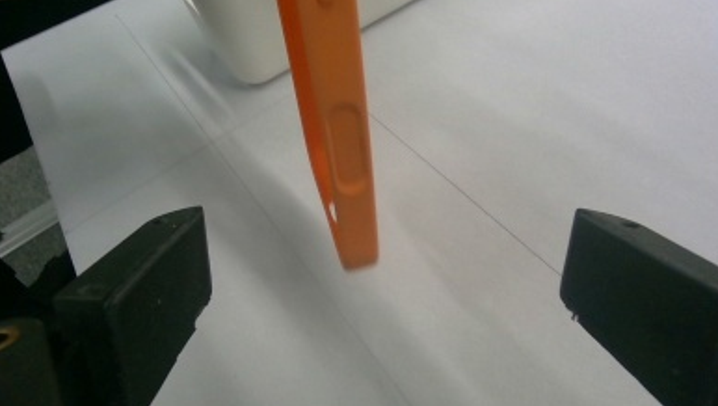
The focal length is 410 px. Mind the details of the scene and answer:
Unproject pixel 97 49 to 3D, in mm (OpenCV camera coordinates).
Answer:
(-232, -137, 351)

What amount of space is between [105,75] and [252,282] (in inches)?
9.61

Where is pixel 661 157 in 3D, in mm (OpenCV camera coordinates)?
(162, -24, 220)

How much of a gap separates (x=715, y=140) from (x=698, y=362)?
218 mm

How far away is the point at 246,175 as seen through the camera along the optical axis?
0.825 feet

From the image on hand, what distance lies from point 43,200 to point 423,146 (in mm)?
1368

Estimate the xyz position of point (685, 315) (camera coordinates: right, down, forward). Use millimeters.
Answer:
(52, 18, 65)

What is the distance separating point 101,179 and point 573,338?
0.291m

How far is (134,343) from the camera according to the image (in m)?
0.065

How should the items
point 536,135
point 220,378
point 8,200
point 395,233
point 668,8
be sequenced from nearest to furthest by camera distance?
point 220,378 → point 395,233 → point 536,135 → point 668,8 → point 8,200

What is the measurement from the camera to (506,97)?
0.257m

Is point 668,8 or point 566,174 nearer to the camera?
point 566,174

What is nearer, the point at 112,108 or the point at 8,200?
the point at 112,108

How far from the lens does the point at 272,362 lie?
188mm

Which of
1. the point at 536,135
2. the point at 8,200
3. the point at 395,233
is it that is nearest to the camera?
the point at 395,233

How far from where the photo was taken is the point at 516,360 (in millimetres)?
175

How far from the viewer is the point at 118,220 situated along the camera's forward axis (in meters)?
0.246

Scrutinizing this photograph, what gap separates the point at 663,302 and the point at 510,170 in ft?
0.547

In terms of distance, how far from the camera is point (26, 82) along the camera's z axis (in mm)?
337

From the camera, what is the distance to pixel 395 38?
0.303 metres

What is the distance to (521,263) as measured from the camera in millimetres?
198

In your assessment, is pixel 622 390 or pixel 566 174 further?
pixel 566 174

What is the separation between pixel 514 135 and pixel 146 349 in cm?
22.4
